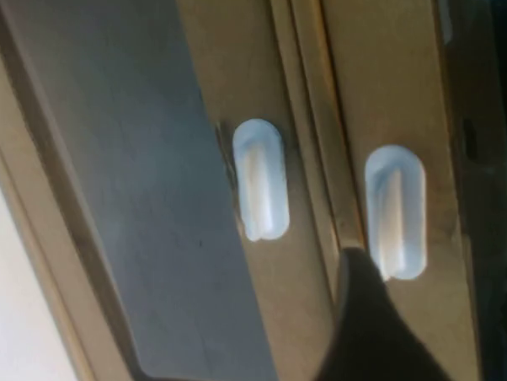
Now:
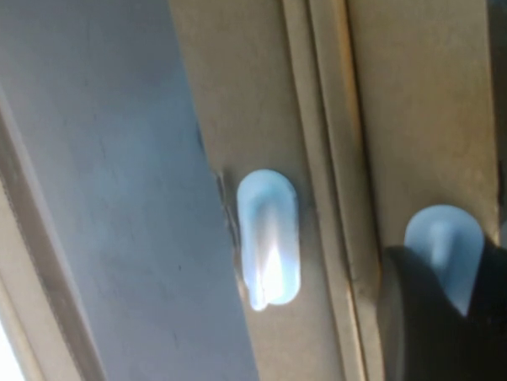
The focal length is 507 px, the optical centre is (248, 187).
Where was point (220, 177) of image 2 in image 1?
[217, 127]
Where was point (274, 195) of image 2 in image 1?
[263, 139]
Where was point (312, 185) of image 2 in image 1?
[293, 128]
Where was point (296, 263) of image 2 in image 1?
[284, 200]
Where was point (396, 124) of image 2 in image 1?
[359, 71]
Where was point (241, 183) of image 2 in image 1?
[235, 131]
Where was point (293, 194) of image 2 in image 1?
[279, 138]
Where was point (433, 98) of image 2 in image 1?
[387, 46]
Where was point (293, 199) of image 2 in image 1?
[279, 142]
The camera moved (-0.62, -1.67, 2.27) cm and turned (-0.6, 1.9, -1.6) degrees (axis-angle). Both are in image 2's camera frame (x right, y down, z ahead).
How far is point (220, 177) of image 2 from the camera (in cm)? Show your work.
In image 1: (217, 127)
Lens distortion: small
Without the rotation = (217, 127) rotated by (0.6, -1.9, 1.6) degrees = (202, 120)
Shift in y = 120 - 177 = -57 px
Pixels from centre = 120 - 187 = -67 px
Depth = (focal length * move down - pixels from centre * move ahead) / shift = (507 * (-1.67) - (-67) * 2.27) / (-57) = (-846.69 - (-152.09)) / (-57) = -694.6 / (-57) = 12.2 cm
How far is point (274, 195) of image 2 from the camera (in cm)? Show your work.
In image 1: (263, 139)
Lens distortion: small
Without the rotation = (263, 139) rotated by (0.6, -1.9, 1.6) degrees = (248, 134)
Shift in y = 134 - 195 = -61 px
Pixels from centre = 134 - 187 = -53 px
Depth = (focal length * move down - pixels from centre * move ahead) / shift = (507 * (-1.67) - (-53) * 2.27) / (-61) = (-846.69 - (-120.31)) / (-61) = -726.38 / (-61) = 11.9 cm
